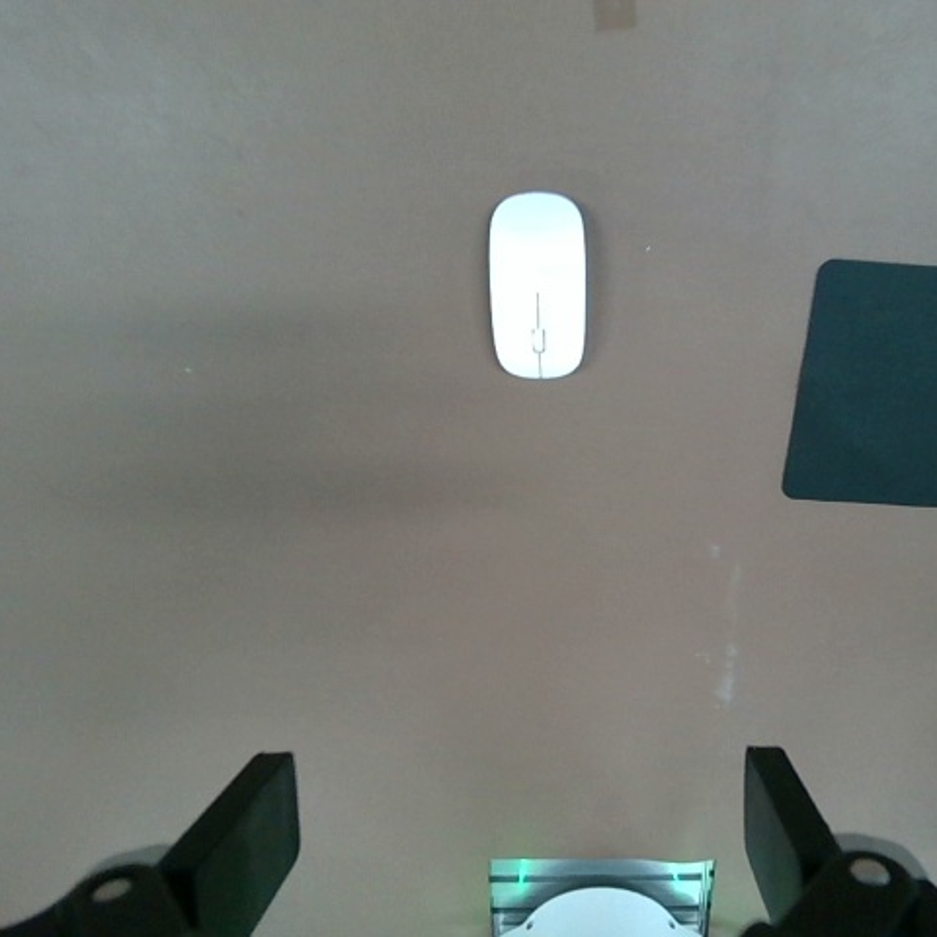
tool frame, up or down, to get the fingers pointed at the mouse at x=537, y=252 up
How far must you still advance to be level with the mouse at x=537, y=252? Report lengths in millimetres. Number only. 308
